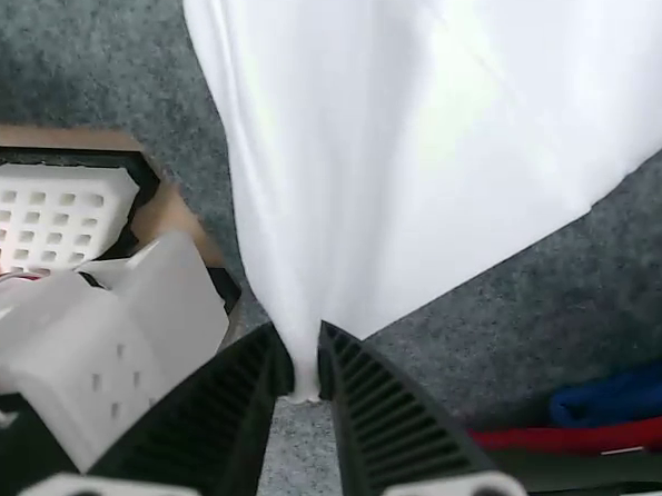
### How far is the spot at pixel (259,321) from me, looking through this camera (millimeters)? Number only.
207

### What's the z-distance of the white shirt at (420,151) from the camera (millimeters)? Number only.
158

### Report the depth value at the spot at pixel (60,162). Report lengths in millimeters. Number only.
185

### How distant is the white shirt at (420,151) from the spot at pixel (430,295) (millimeters)? Number only.
52

### Estimate depth: the spot at pixel (388,422). Report lengths in millimeters. Number only.
94

### If you stretched a string from the spot at pixel (450,36) straight to the spot at pixel (513,448), how long would it be (millimeters)? Number only.
146

